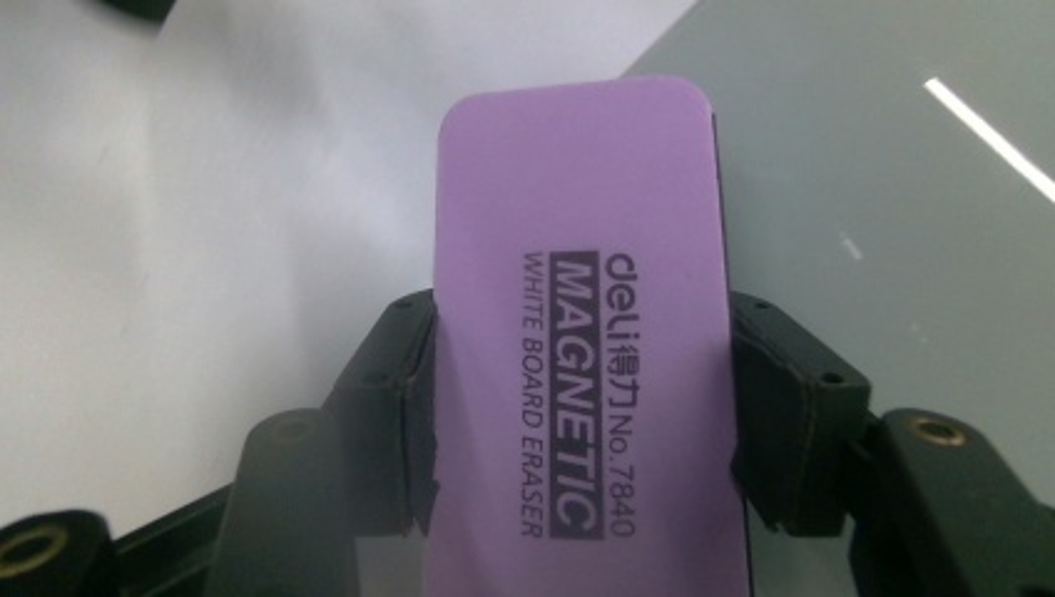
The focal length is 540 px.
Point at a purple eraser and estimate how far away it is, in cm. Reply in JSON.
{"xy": [590, 508], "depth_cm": 7.4}
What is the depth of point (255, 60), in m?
0.206
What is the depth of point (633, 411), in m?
0.075
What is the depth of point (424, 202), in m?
0.196
